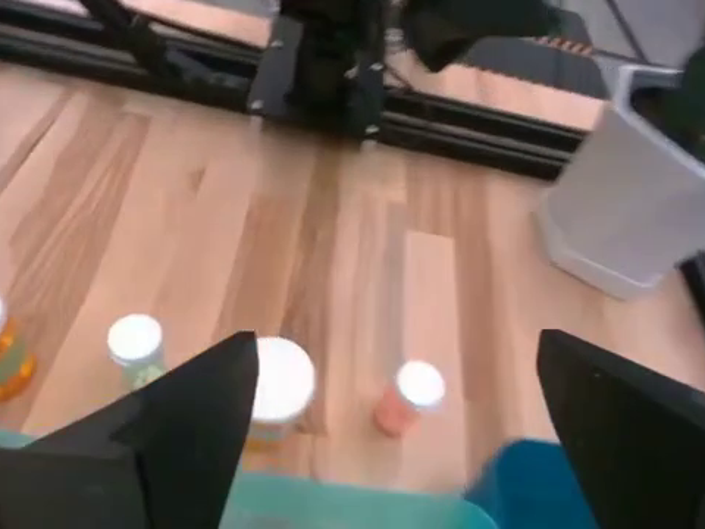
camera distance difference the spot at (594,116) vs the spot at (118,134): 20 cm
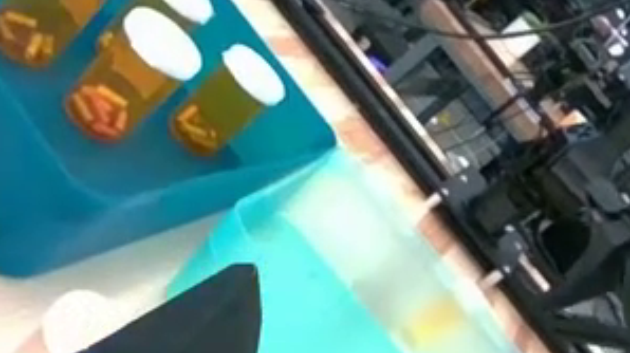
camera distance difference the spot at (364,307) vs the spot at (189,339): 40 cm
